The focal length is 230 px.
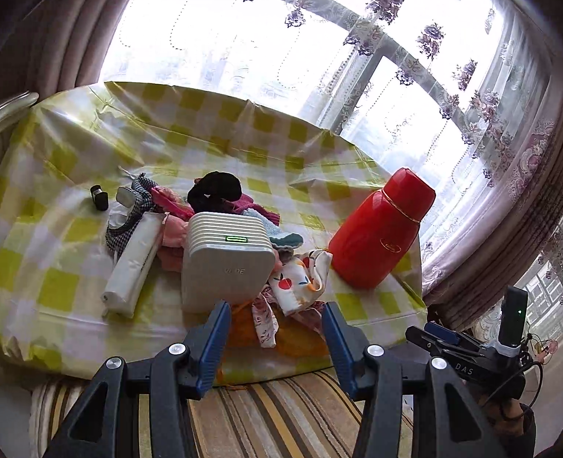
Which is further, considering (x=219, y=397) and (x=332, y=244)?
(x=332, y=244)

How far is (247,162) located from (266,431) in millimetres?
581

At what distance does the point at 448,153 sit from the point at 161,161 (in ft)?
3.65

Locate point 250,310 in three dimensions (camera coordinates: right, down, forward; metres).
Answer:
(-0.035, 0.092, 0.245)

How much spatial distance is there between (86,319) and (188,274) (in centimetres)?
15.2

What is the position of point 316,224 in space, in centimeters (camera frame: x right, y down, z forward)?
(8.2, -1.2, 52.6)

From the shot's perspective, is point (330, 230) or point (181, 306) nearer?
point (181, 306)

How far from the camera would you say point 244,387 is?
206 mm

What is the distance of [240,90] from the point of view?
1.926 feet

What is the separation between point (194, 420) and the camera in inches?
5.39

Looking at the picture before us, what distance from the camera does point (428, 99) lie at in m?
0.64

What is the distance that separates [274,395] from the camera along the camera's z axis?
0.650 ft

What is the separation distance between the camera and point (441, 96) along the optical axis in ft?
2.02

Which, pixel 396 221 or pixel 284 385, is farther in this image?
pixel 396 221

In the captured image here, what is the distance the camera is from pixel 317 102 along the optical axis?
0.64 meters

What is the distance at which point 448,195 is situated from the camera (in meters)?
0.92

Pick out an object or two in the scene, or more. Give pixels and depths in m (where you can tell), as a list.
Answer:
- orange cloth [293, 338]: 0.256 m
- white tube [132, 264]: 0.212 m
- fruit-print cloth [301, 279]: 0.271 m
- yellow-checked table [77, 147]

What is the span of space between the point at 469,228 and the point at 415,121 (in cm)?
74.1
